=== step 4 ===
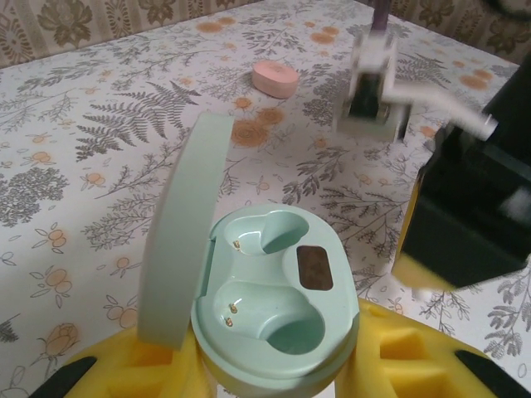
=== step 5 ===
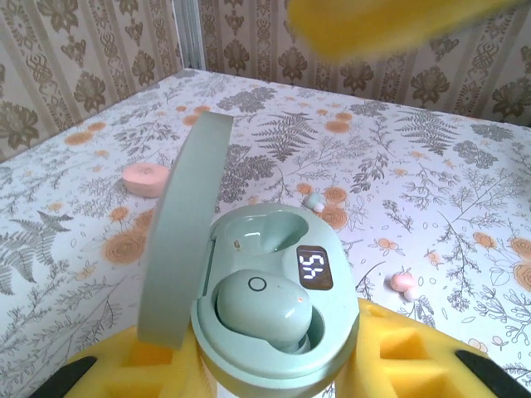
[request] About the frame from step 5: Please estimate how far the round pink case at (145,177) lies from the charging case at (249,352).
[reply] ~0.351 meters
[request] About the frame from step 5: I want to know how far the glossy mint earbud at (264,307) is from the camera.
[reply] 0.066 meters.
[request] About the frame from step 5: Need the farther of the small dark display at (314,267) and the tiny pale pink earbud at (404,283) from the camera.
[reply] The tiny pale pink earbud is further away.
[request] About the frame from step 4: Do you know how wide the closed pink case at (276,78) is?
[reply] That'd be about 0.056 meters.
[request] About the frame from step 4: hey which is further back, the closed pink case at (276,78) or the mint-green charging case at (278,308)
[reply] The farther one is the closed pink case.
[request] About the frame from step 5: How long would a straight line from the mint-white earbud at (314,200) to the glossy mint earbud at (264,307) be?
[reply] Looks like 0.325 meters.
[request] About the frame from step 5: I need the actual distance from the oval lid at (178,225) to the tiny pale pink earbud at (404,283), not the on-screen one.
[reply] approx 0.275 meters
